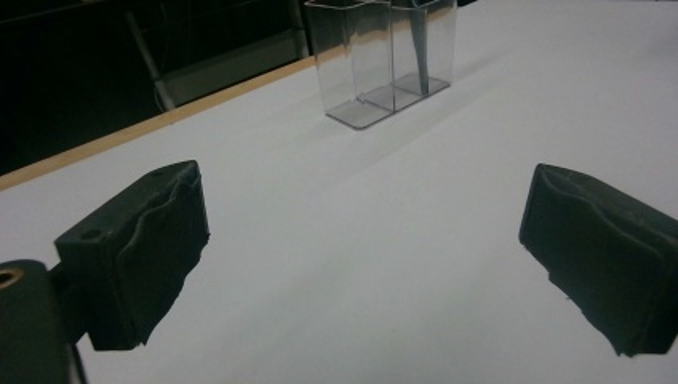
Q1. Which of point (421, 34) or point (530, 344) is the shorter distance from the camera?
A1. Point (530, 344)

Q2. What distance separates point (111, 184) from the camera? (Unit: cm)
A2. Approximately 29.5 cm

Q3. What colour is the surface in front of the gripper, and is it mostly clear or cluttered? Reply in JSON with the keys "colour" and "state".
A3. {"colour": "white", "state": "mostly clear"}

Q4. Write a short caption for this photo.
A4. Open gripper facing a clear plastic holder

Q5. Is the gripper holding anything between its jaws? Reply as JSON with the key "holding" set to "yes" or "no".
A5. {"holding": "no"}

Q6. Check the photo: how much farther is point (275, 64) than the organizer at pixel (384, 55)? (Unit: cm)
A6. Approximately 161.4 cm

